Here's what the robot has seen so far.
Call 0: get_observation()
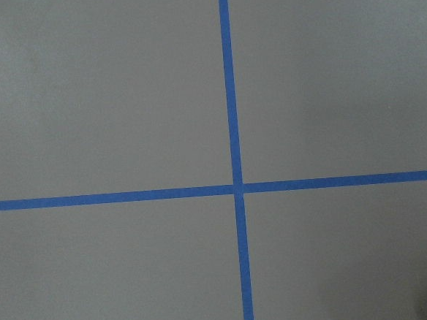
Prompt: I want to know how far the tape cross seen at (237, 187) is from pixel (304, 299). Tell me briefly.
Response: roughly 5.2 inches

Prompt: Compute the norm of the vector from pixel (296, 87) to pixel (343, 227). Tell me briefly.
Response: Looks like 6.1 inches.

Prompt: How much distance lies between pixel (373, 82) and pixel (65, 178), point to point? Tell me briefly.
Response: Roughly 13.6 inches in a straight line.

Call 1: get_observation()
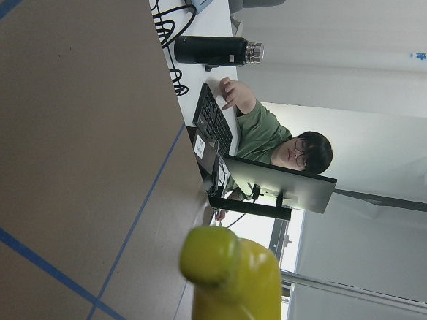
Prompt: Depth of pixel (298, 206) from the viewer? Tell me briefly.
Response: Estimated at 48.3 inches.

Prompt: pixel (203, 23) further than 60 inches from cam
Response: no

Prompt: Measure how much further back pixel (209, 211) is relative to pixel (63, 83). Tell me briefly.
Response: Around 25.3 inches, I think.

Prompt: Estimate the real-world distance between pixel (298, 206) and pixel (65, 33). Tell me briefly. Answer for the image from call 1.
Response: They're about 39.9 inches apart.

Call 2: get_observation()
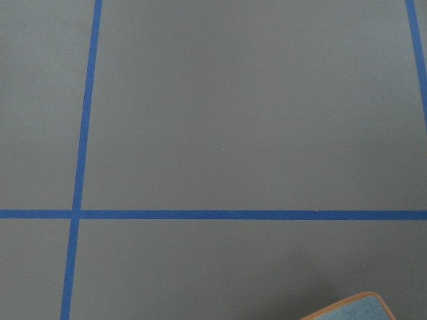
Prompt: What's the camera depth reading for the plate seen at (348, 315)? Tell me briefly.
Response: 11.5 inches or so.

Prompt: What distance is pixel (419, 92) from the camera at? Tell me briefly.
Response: 15.6 inches or so.

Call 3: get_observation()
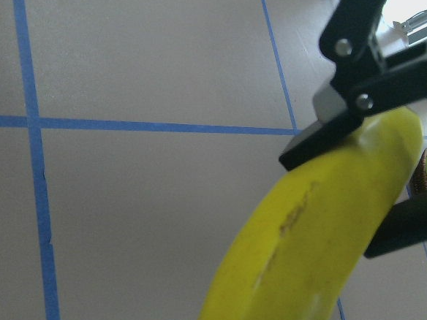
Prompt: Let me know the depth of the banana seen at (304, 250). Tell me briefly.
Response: About 4.7 inches from the camera.

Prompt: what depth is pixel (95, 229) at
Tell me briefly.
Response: Maybe 12.0 inches.

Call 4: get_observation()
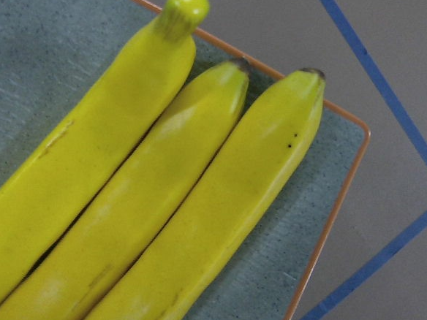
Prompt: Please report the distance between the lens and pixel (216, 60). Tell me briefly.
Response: Pixel (216, 60) sits about 7.1 inches away.

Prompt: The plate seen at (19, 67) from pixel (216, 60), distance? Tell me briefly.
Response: About 4.0 inches apart.

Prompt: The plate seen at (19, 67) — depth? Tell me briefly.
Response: It's roughly 6.8 inches from the lens.

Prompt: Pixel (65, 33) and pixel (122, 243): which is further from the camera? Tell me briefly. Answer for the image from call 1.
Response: Pixel (122, 243) is farther.

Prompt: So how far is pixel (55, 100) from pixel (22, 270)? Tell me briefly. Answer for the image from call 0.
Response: ~7.2 inches

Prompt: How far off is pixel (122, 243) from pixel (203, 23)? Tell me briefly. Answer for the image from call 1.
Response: roughly 28.0 inches

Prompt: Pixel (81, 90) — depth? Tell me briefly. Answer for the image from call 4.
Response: Roughly 7.2 inches.

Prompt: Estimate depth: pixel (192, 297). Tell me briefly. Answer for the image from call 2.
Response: Close to 14.2 inches.

